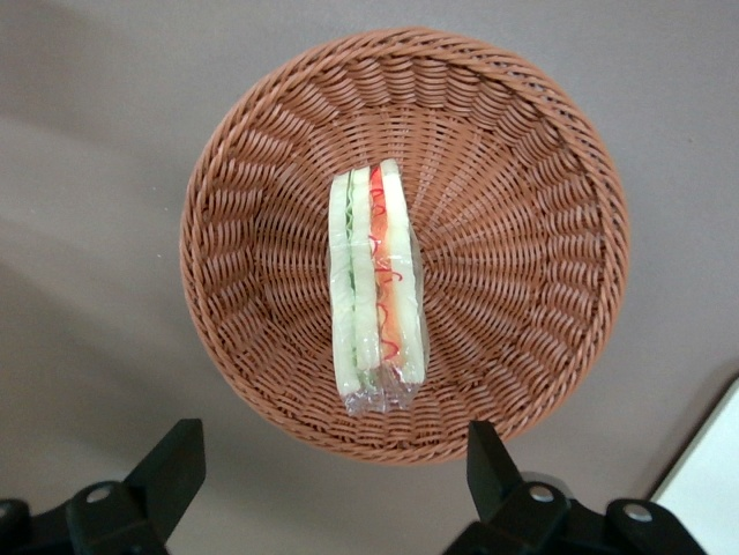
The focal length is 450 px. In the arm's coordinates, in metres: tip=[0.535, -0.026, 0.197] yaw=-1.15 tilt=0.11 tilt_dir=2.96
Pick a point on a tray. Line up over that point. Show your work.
Tray: at (709, 481)
Going straight down, the gripper lands at: (357, 344)
Offset right in the picture ~ 0.291 m
Offset up in the picture ~ -0.174 m
Picture right, in the arm's axes = (cos(yaw), sin(yaw)) = (cos(-1.15), sin(-1.15)) = (0.408, -0.913)
Picture up, in the arm's axes = (-sin(yaw), cos(yaw)) = (0.913, 0.408)
Move = offset right * picture right + offset up * picture up = 0.291 * (0.408, -0.913) + (-0.174) * (0.913, 0.408) = (-0.040, -0.337) m
Goal = tip + move = (0.535, -0.026) + (-0.040, -0.337) = (0.495, -0.363) m
Distance to move = sqrt((-0.040)**2 + (-0.337)**2) = 0.339 m
Lined up already (within 0.02 m)? 0.339 >= 0.02, so no
